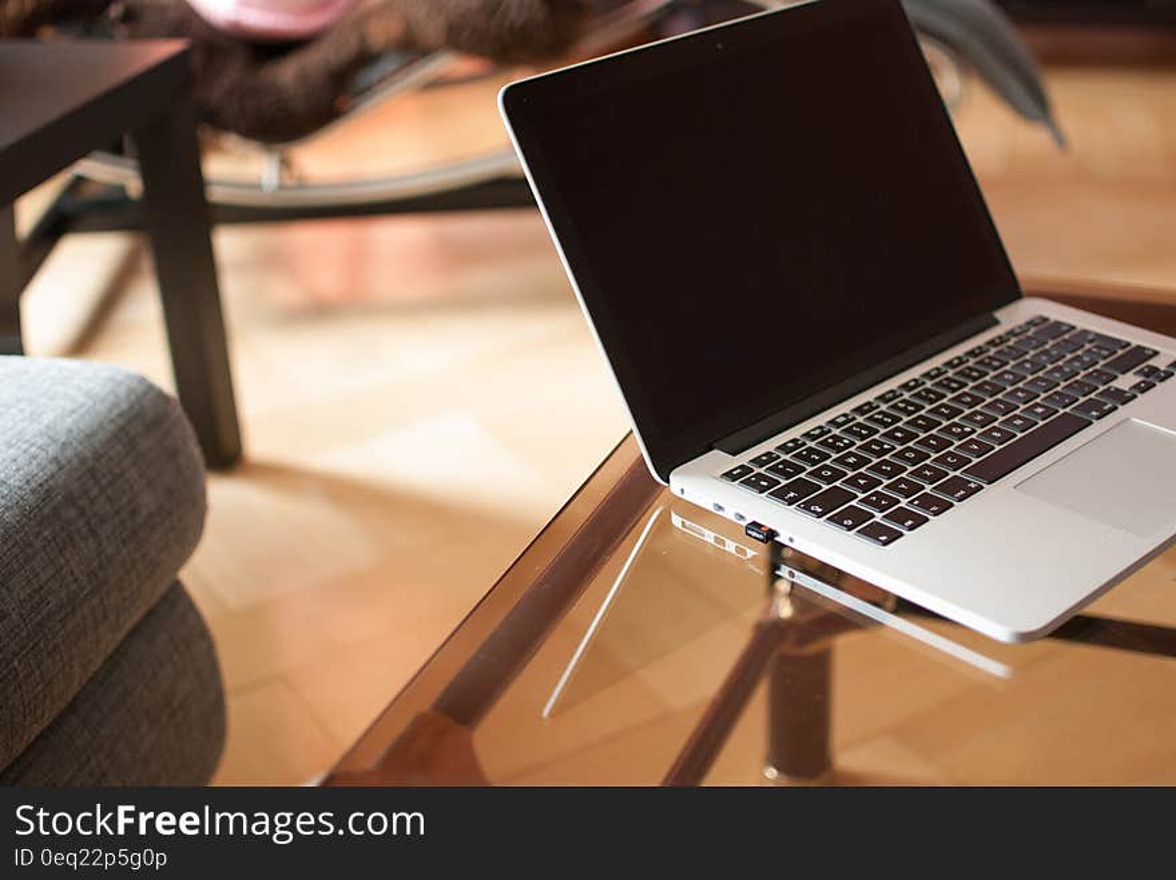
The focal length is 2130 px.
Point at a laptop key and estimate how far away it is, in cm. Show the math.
Position in the image: (1025, 448)
Opposite edges: (964, 476), (1083, 418)
Span in the image = √((1083 − 964)² + (476 − 418)²) = 132 px
Real span ≈ 7.5 cm
Distance = focal length × real span / span in the image = 2130 × 7.5 / 132 = 121.0 cm
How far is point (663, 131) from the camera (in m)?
1.232
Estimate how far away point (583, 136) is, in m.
1.199
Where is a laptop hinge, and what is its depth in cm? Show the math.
Position in the image: (849, 386)
Opposite edges: (712, 448), (993, 317)
Span in the image = √((993 − 712)² + (448 − 317)²) = 310 px
Real span ≈ 18.4 cm
Distance = focal length × real span / span in the image = 2130 × 18.4 / 310 = 126.4 cm
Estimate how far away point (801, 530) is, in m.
1.137
